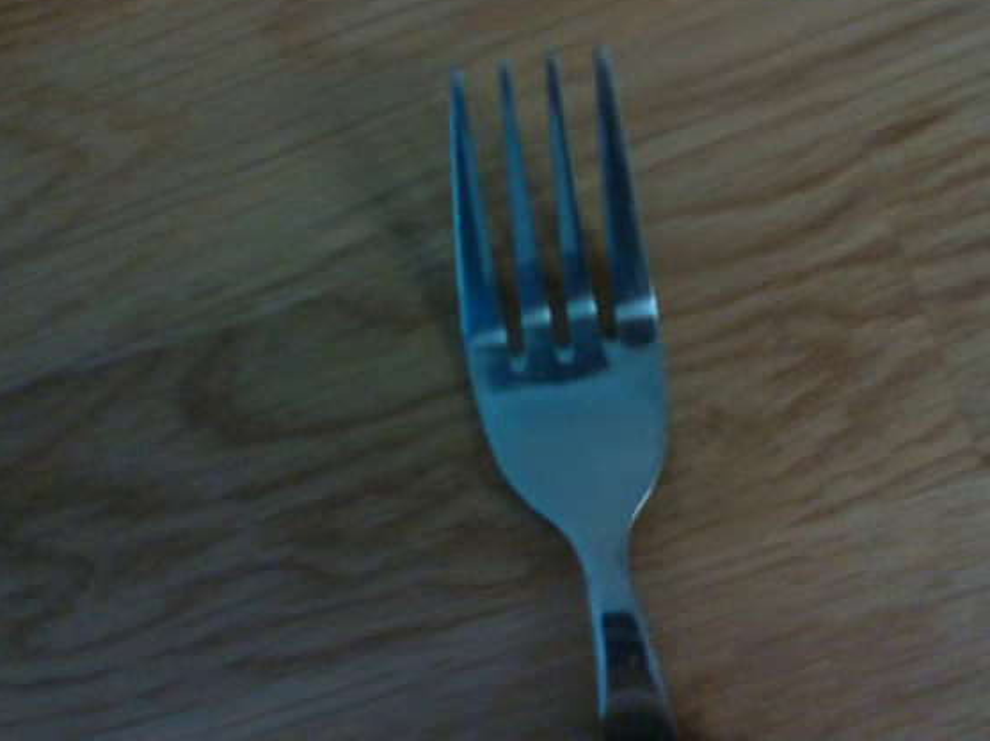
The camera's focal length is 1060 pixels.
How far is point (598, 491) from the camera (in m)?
0.15
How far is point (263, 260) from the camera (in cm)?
16.3
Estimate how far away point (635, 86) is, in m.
0.17
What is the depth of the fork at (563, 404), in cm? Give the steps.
True span ≈ 2.7 cm
Opposite edges: (480, 414), (665, 392)
Span in pixels = √((665 - 480)² + (414 - 392)²) = 186 px
Distance = focal length × true span / span in pixels = 1060 × 2.7 / 186 = 15.4 cm
